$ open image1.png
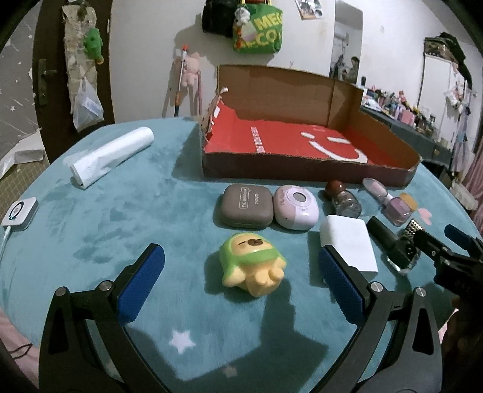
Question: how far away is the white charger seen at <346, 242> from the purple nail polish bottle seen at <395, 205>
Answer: 5.1 inches

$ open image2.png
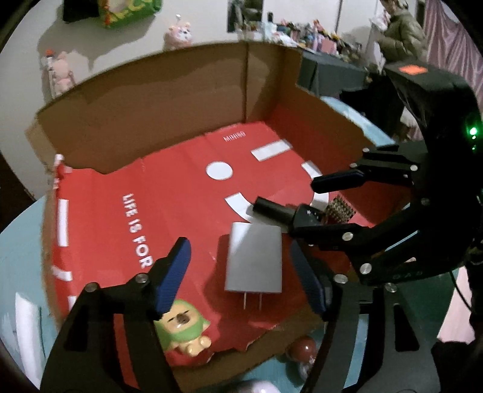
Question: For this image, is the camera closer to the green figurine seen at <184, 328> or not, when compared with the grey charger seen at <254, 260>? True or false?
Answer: true

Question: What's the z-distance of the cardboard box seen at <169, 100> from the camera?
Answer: 7.9 inches

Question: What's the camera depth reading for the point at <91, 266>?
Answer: 4.9 inches

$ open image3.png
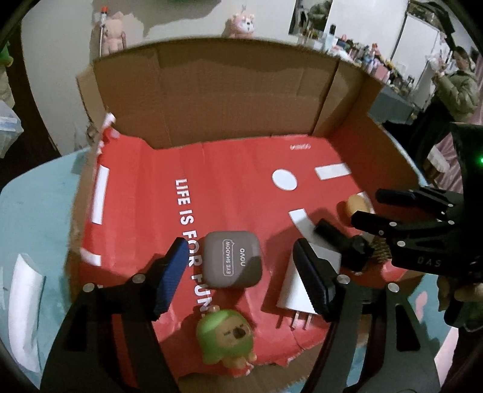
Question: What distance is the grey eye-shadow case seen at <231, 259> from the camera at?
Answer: 5.5 inches

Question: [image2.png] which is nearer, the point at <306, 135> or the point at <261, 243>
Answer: the point at <261, 243>

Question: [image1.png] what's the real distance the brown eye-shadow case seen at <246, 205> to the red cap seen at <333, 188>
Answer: 4.2 inches

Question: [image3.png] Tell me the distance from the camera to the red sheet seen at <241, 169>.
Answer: 8.6 inches

